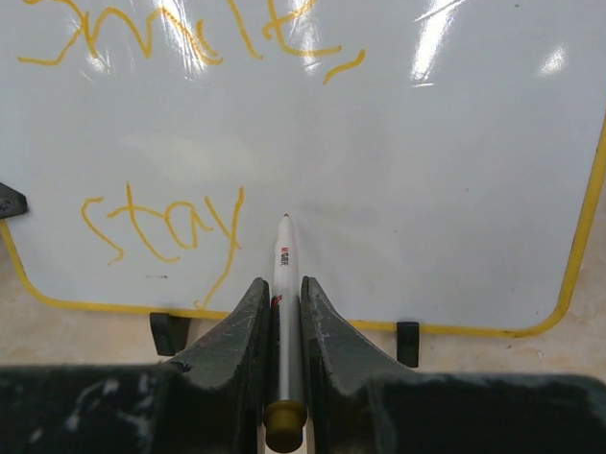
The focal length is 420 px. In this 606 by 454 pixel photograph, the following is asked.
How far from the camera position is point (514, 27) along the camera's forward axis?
0.596ft

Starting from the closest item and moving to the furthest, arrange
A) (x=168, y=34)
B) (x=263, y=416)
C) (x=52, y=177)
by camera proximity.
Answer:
1. (x=263, y=416)
2. (x=168, y=34)
3. (x=52, y=177)

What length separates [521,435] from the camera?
31 millimetres

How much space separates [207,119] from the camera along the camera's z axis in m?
0.221

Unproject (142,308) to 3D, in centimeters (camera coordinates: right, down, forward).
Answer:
(-11.0, 5.6, 28.2)

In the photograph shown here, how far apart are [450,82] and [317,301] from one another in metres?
0.135

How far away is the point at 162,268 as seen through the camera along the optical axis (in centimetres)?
26.6

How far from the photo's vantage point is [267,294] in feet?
0.410

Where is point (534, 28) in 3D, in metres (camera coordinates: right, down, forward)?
(0.101, -0.087, 0.180)

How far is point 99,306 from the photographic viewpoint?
0.287 m

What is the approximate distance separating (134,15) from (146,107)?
0.147 ft

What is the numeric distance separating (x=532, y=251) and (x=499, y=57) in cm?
10.2

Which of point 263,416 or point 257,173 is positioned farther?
point 257,173

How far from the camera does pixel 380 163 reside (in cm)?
21.5

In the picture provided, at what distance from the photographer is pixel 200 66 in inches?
8.28

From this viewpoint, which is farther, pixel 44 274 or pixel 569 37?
pixel 44 274

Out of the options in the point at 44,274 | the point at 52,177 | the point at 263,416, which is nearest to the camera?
the point at 263,416

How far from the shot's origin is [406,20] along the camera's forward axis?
0.615 ft

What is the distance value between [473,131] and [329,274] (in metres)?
0.110

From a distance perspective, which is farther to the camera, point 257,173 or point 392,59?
point 257,173

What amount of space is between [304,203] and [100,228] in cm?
13.4

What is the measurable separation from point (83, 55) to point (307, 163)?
0.131 metres

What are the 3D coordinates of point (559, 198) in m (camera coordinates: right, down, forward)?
(0.128, -0.014, 0.207)
